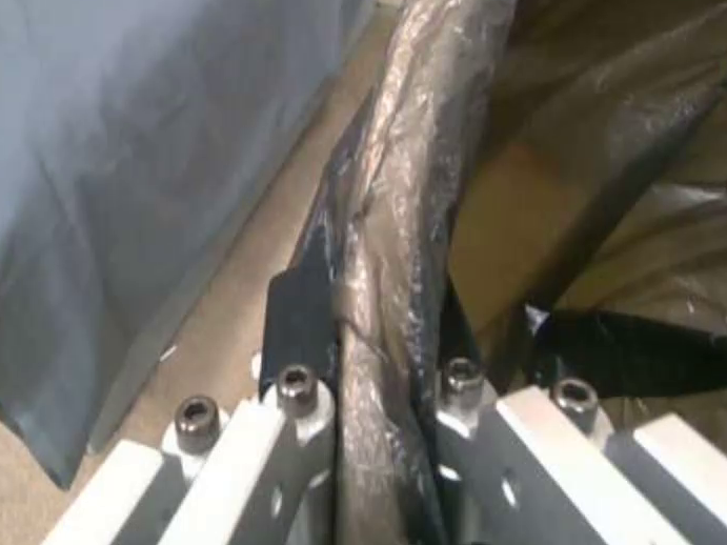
Question: Depth to the spot at 152,120, please.
Answer: About 421mm from the camera.

Question: How far back from the lens is the spot at 155,281?
Answer: I'd say 479mm.

Question: What is the direct line distance between the spot at 8,503 and the spot at 168,95?
Answer: Roughly 381mm in a straight line.

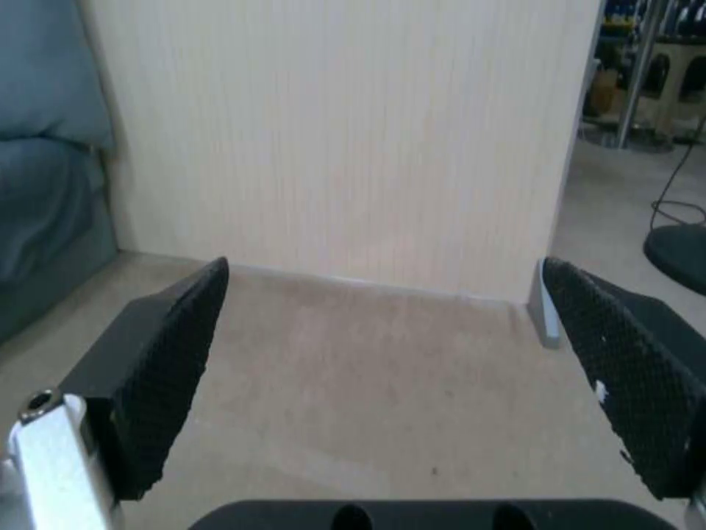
Question: Depth to the spot at 614,208, please.
Answer: About 1551mm from the camera.

Question: How far back from the lens is the spot at 68,320?
Answer: I'd say 897mm.

Question: What is the direct line distance between the spot at 217,40 and the spot at 496,285?
Answer: Roughly 836mm in a straight line.

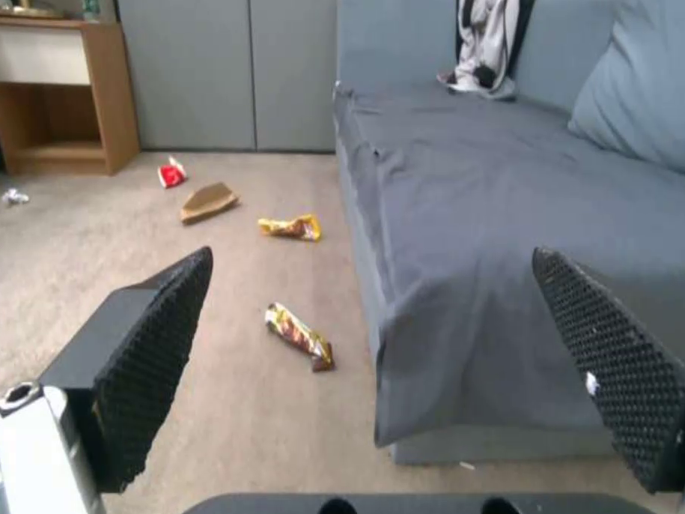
Question: Depth to the spot at 579,222, please.
Answer: About 500mm from the camera.

Question: How far back from the lens is the spot at 153,149?
Answer: I'd say 1818mm.

Question: What is the direct line distance between the spot at 153,149 and the spot at 328,479?
Answer: Roughly 1706mm in a straight line.

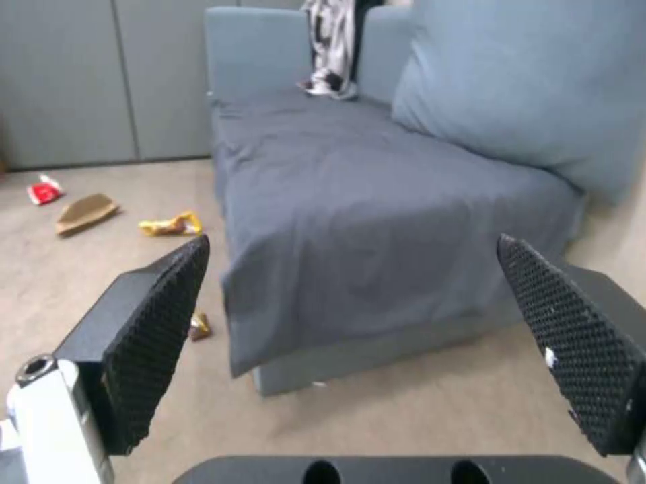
Question: Depth to the spot at 62,83, please.
Answer: About 1555mm from the camera.

Question: How far back from the lens is the spot at 498,447?
Answer: I'd say 568mm.

Question: What is the direct line distance between the spot at 62,83 and the spot at 188,31?
Answer: Roughly 612mm in a straight line.

